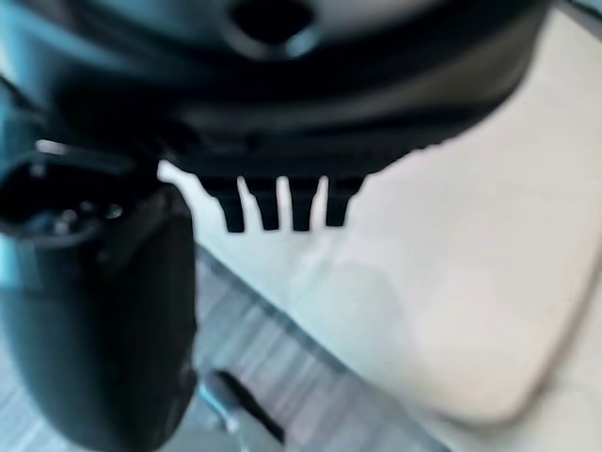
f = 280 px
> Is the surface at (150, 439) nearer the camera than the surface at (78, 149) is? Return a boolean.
false
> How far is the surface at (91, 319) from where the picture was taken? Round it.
The camera is 7 centimetres from the surface at (91, 319).
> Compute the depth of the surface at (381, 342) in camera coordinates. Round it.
Maybe 22 centimetres.
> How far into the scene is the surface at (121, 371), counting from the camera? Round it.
Approximately 8 centimetres.
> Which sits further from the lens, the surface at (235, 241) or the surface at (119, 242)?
My answer is the surface at (235, 241).
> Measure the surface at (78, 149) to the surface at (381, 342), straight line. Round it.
Somewhere around 22 centimetres.
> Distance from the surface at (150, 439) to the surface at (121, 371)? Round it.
I'd say 4 centimetres.
